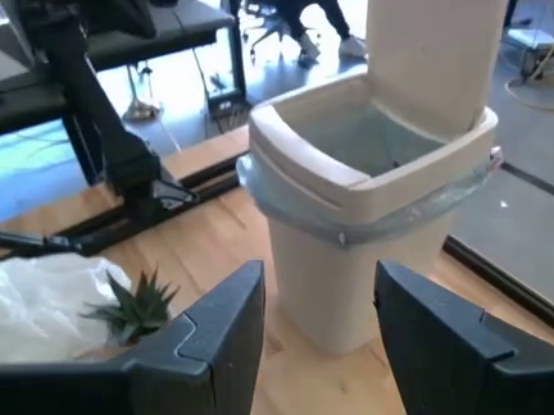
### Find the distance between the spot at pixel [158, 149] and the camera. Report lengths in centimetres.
227.1

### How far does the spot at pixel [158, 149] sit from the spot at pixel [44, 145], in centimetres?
70.2

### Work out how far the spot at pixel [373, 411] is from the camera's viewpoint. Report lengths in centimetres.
50.1

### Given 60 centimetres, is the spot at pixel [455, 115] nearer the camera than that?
yes

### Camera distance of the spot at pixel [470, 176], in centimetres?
41.0

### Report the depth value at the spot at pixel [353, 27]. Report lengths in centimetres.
343.6

